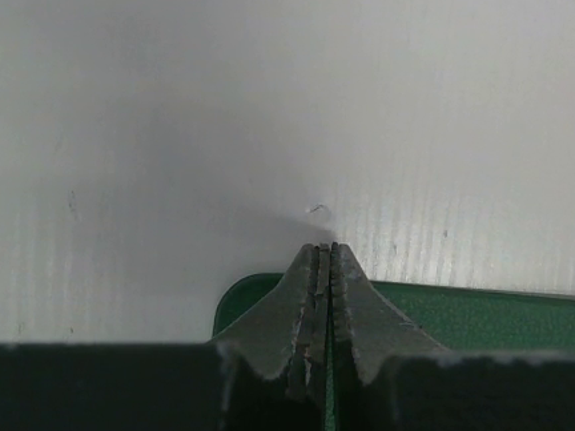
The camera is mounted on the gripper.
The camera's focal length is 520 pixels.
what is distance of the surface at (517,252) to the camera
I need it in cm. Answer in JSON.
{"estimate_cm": 15.5}
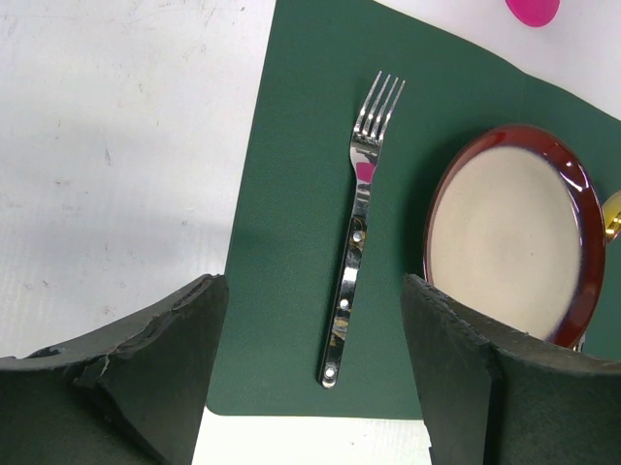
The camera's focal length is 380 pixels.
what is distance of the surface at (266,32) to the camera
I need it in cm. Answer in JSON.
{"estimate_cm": 24.3}
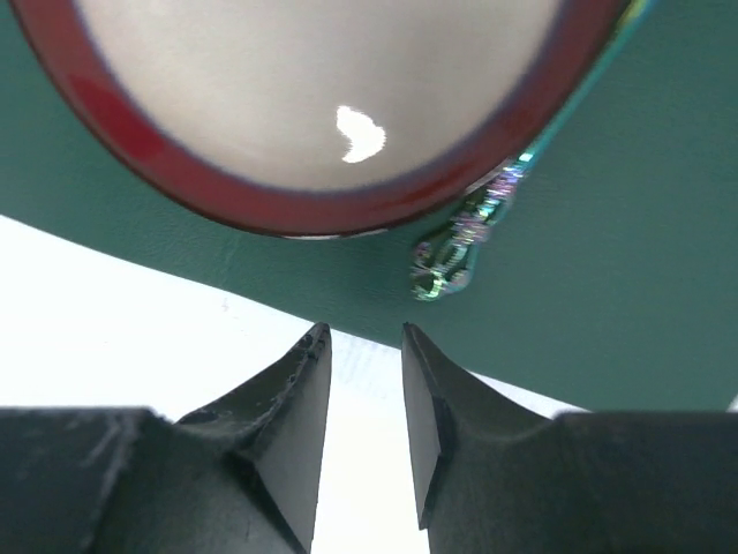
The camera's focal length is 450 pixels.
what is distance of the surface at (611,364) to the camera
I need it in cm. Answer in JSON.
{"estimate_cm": 18.9}
